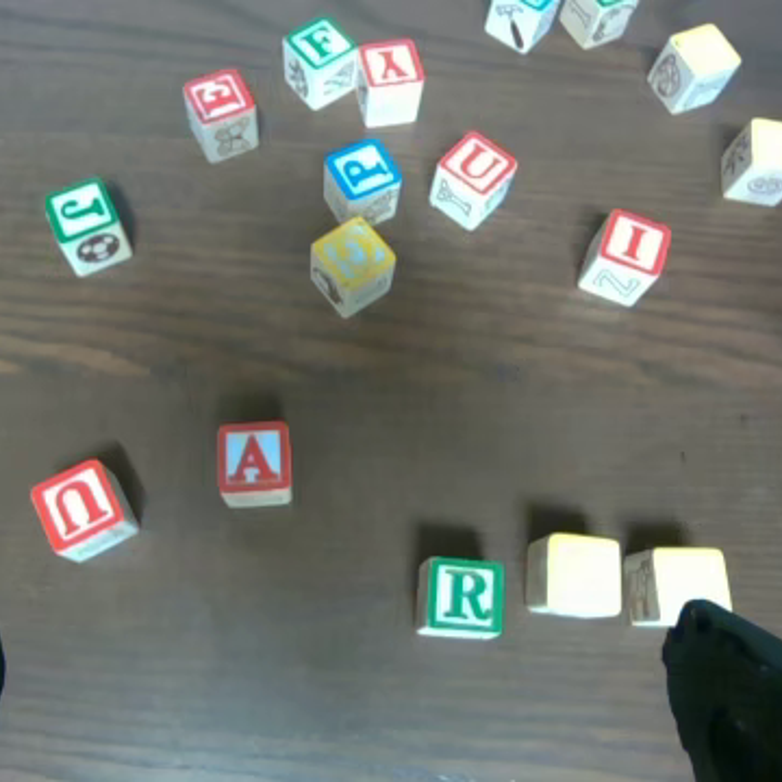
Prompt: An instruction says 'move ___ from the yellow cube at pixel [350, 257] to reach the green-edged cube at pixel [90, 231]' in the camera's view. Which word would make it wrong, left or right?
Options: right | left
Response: right

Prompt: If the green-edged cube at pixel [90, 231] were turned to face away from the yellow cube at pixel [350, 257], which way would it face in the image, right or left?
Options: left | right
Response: left

